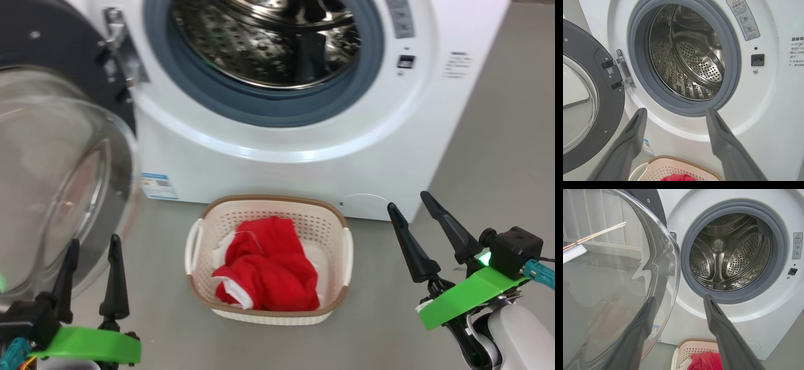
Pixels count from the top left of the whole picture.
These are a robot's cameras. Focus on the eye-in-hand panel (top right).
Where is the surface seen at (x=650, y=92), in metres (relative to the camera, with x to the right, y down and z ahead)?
(-0.105, 0.007, 0.472)

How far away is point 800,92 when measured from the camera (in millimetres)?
252

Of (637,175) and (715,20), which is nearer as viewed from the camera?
(715,20)

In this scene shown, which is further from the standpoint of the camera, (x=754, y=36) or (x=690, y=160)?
(x=690, y=160)

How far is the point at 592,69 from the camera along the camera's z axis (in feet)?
1.299

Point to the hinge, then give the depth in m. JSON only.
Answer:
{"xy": [624, 69], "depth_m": 0.461}

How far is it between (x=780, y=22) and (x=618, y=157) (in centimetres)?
26.5

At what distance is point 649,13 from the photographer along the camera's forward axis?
1.175 feet

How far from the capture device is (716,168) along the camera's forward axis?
0.454 m

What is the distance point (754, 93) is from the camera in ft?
1.014

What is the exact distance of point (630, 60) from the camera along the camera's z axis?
441 millimetres

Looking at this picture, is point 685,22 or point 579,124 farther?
point 685,22

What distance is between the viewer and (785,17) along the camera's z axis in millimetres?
215

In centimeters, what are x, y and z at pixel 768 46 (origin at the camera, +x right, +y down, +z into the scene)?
(14.3, -7.5, 25.7)

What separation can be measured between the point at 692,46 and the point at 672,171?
0.506 m

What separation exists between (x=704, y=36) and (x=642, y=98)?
1.171 ft

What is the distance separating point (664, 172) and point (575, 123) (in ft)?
1.089

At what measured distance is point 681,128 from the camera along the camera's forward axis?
0.480 meters
